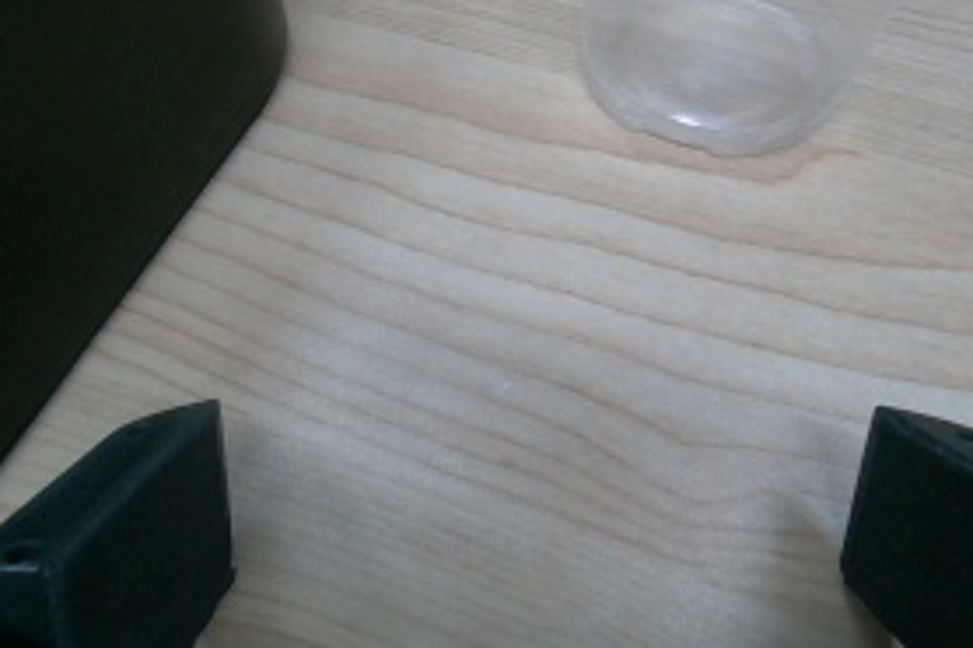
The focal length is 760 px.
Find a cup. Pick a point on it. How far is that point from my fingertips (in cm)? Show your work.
Where the fingertips would meet: at (520, 471), depth ~ 11.2 cm
Cup: at (715, 68), depth ~ 14.2 cm
Forward = object depth - fingertip depth = 14.2 - 11.2 = 3.0 cm
Right of the fingertips ~ 3.9 cm
Down from the fingertips ~ -7.4 cm
Straight-line distance = sqrt(forward**2 + right**2 + down**2) = sqrt(3.0**2 + 3.9**2 + (-7.4)**2) = 8.9 cm
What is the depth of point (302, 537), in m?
0.10
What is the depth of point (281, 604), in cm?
9.9
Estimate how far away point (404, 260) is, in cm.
12.4
